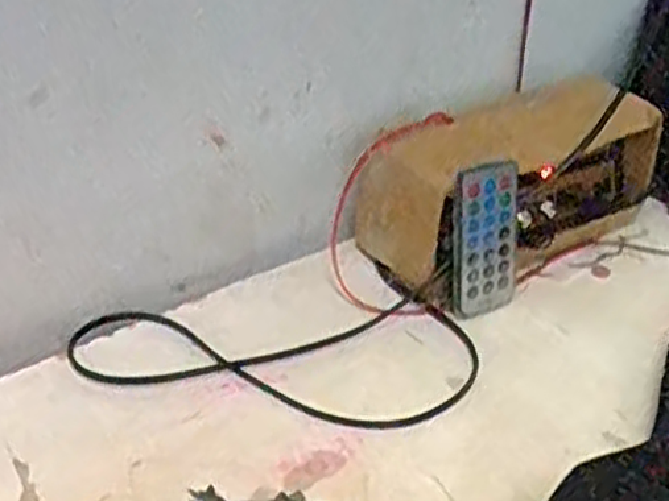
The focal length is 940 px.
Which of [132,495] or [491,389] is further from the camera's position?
[491,389]

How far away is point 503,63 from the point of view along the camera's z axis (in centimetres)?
60.8

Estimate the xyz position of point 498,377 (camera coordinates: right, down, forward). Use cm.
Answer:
(8.5, 6.6, 48.8)

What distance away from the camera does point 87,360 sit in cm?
48.9

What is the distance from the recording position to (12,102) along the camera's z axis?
0.422 meters

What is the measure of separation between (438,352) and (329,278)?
0.084 metres

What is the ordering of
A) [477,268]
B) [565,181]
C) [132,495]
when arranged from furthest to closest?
[565,181]
[477,268]
[132,495]

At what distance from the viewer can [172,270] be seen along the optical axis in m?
0.540

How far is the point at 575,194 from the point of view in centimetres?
58.1

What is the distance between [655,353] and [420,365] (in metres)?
0.131

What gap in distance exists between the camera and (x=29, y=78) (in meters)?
0.419

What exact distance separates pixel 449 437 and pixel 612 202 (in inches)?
8.55

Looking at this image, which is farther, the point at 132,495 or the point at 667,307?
the point at 667,307

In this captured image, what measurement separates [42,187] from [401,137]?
0.636 ft

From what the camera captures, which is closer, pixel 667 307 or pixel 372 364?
pixel 372 364

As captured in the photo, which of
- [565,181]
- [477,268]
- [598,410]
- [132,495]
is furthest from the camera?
[565,181]

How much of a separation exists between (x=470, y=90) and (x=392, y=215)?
112 mm

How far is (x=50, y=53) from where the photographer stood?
42.0 cm

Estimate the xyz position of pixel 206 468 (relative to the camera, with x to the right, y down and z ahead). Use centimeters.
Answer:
(-5.9, 10.1, 43.7)

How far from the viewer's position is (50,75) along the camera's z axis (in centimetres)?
42.9

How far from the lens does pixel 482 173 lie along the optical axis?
1.650 feet

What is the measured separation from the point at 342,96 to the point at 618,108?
16.3cm

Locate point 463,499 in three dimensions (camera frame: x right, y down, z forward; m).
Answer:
(0.059, 0.113, 0.425)
